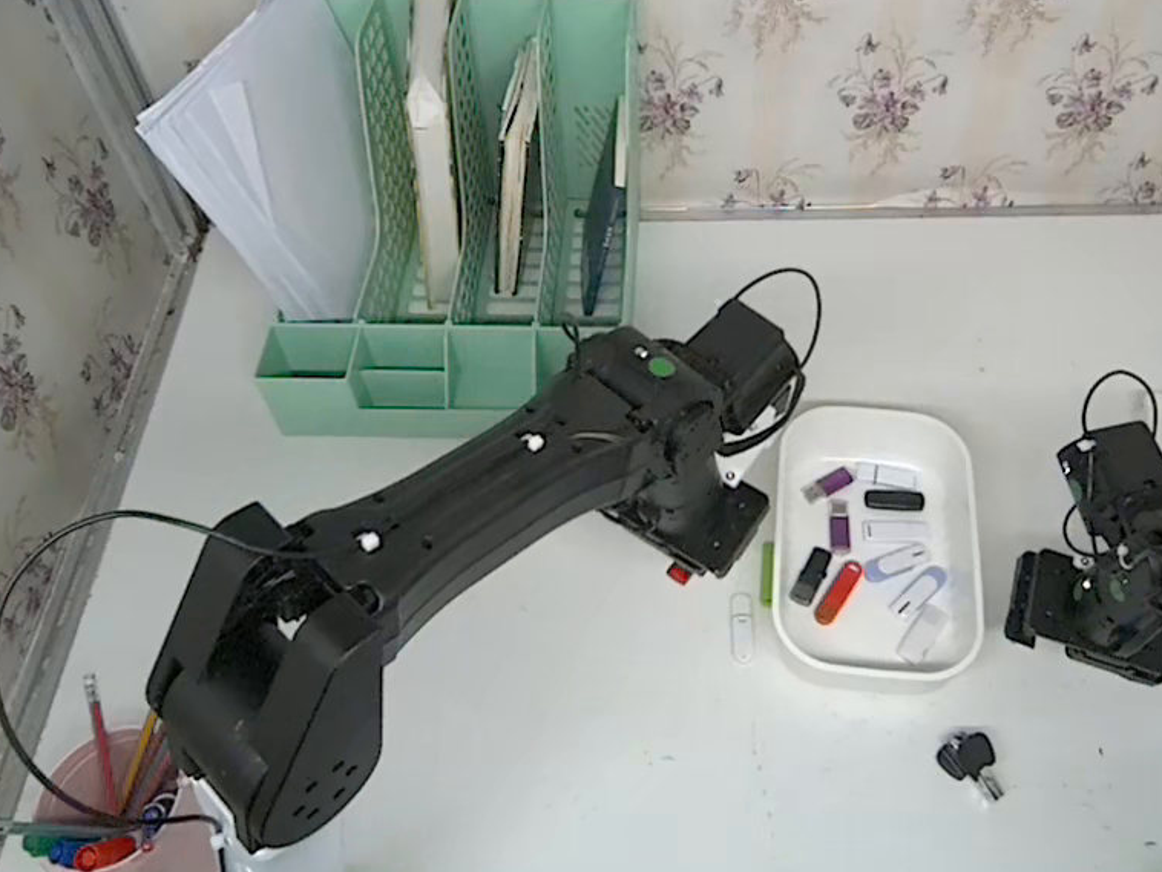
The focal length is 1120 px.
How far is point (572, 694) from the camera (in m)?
0.92
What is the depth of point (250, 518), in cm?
48.9
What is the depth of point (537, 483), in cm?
54.5
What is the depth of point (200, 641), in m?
0.48
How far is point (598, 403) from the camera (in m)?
0.59
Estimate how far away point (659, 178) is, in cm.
124.4
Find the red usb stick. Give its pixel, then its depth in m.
(830, 604), 0.936 m
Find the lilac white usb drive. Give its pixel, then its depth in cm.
(908, 603), 93.1 cm
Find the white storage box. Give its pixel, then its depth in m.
(877, 554), 0.963 m
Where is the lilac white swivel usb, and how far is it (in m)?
(879, 567), 0.956 m
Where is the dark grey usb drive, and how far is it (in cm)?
(814, 564), 95.5 cm
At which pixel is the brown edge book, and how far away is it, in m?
(517, 144), 0.998 m
